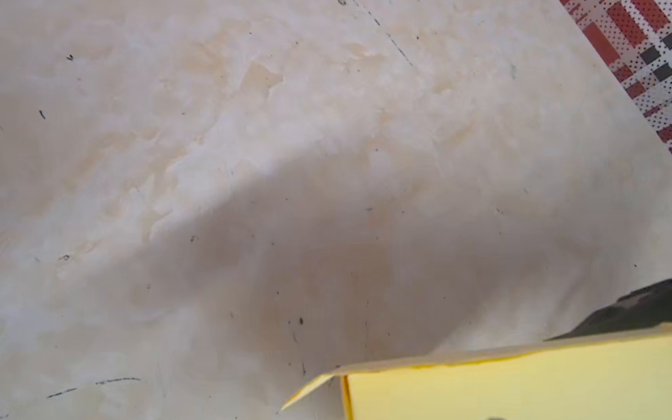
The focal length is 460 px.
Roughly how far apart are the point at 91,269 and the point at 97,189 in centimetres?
5.1

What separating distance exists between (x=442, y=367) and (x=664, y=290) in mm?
140

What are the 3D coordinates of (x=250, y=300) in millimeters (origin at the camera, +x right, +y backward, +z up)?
(-60, -325, -59)

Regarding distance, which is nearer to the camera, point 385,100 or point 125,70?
point 125,70

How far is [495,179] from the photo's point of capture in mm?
475

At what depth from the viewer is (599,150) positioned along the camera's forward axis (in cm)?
57.5

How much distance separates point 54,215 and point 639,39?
2.548ft

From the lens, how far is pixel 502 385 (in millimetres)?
187

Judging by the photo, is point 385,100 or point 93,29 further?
point 385,100

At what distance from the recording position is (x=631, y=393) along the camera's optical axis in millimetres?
192

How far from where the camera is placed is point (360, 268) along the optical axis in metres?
0.37

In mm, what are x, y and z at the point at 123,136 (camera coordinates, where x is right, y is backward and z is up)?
(-152, -326, 50)

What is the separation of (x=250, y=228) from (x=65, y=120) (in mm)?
144

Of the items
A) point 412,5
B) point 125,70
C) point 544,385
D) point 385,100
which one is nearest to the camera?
point 544,385

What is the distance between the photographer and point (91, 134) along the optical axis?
0.32 metres

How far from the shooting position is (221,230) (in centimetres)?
33.4

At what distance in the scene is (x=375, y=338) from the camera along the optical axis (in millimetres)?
357

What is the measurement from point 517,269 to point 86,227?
1.212 ft

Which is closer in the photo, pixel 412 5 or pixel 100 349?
pixel 100 349

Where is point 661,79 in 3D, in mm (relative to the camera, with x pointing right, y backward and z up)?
(485, -679, 184)

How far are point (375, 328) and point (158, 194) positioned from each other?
0.612 feet

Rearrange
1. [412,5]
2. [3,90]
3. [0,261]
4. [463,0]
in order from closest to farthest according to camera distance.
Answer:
[0,261] → [3,90] → [412,5] → [463,0]

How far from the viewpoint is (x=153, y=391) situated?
0.28 metres
